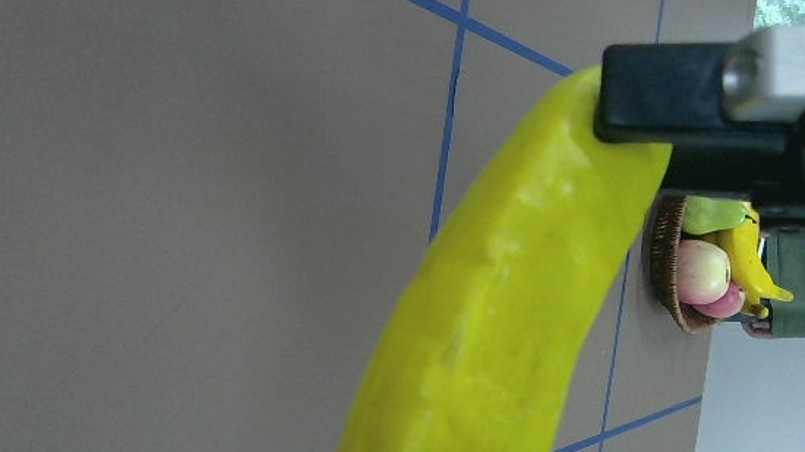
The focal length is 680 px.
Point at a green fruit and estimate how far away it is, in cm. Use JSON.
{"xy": [706, 214], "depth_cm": 84.3}
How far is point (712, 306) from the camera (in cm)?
87.9
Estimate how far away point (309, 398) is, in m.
0.459
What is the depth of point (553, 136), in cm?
15.3
